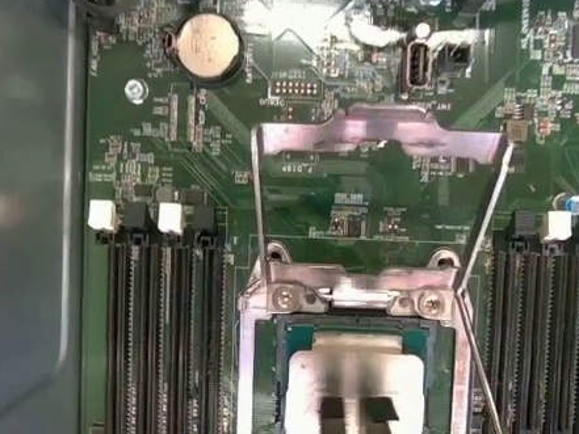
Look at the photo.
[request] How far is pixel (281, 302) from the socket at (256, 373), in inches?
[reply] 1.0 inches.
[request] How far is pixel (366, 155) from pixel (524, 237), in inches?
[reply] 2.2 inches.
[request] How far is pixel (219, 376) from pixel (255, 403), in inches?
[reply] 0.6 inches.
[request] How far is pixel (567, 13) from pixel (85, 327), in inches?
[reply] 7.5 inches.
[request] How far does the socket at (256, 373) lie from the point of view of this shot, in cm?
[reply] 17.3 centimeters.
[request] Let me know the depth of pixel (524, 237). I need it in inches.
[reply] 6.1 inches.
